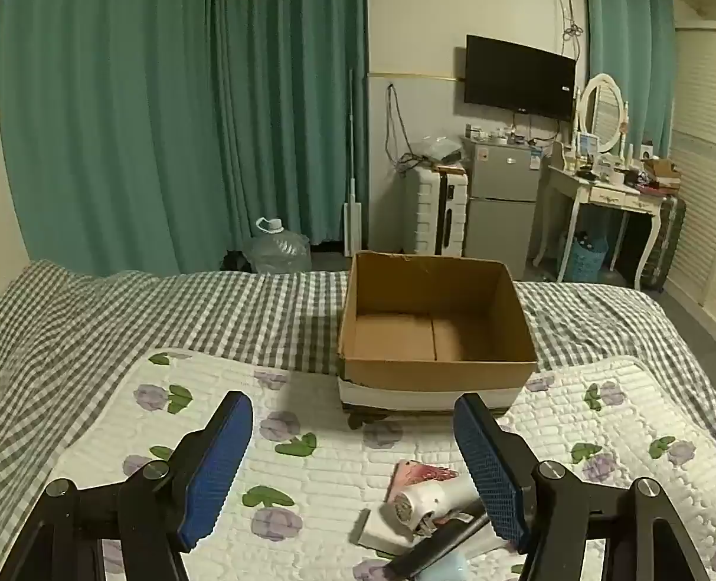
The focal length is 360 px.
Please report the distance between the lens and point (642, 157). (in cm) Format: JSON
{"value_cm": 180.1}

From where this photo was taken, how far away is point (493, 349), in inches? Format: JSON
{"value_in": 19.3}

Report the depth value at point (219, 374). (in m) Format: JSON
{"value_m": 0.438}

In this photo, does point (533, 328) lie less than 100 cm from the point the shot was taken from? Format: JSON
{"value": true}

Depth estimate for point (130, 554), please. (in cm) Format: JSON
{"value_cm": 4.5}

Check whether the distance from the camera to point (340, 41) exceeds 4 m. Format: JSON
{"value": false}

